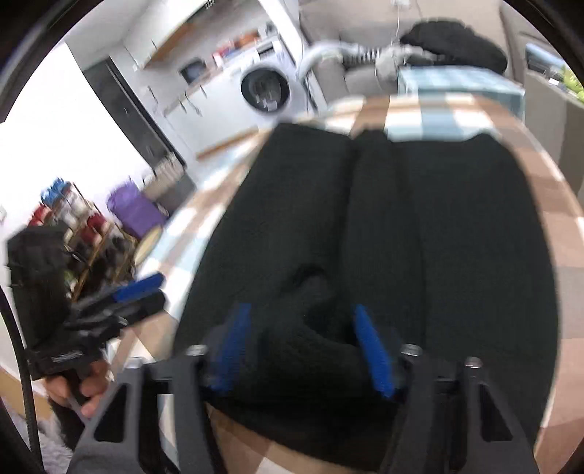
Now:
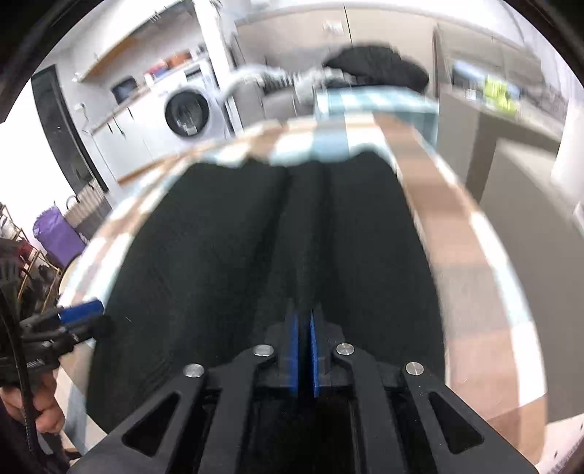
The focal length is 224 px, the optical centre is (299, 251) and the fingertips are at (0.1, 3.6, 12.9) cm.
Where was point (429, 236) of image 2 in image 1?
[549, 231]
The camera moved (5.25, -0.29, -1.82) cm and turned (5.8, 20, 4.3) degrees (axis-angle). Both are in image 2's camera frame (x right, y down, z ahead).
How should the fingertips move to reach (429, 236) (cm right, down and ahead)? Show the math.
Same point in image 1: (549, 231)
Lens distortion: too large to triangulate
Estimated depth ~ 20.6 cm
Right of the camera ~ 13.6 cm
Down from the camera ~ -1.5 cm
From the fingertips = (right, down, depth) - fingertips = (13.6, -1.5, 20.6) - (0.1, 3.6, 12.9) = (13.5, -5.1, 7.7) cm
Would the fingertips close on that exact spot? no
